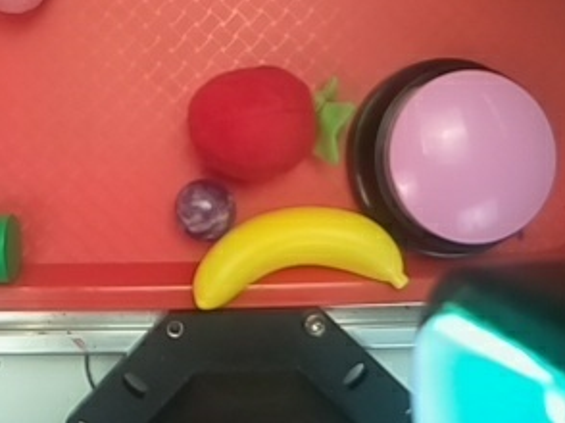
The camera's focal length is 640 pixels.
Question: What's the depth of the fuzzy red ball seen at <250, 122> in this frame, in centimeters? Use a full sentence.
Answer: The estimated depth of the fuzzy red ball seen at <250, 122> from the camera is 25.1 centimeters.

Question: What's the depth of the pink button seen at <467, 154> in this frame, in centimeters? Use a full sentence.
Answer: The estimated depth of the pink button seen at <467, 154> from the camera is 26.4 centimeters.

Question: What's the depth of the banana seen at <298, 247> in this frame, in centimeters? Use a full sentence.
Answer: The estimated depth of the banana seen at <298, 247> from the camera is 27.1 centimeters.

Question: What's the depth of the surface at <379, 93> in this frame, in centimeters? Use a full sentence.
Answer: The estimated depth of the surface at <379, 93> from the camera is 28.2 centimeters.

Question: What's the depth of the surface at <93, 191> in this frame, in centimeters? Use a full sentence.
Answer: The estimated depth of the surface at <93, 191> from the camera is 27.4 centimeters.

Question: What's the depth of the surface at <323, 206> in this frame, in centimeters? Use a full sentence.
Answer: The estimated depth of the surface at <323, 206> from the camera is 29.0 centimeters.

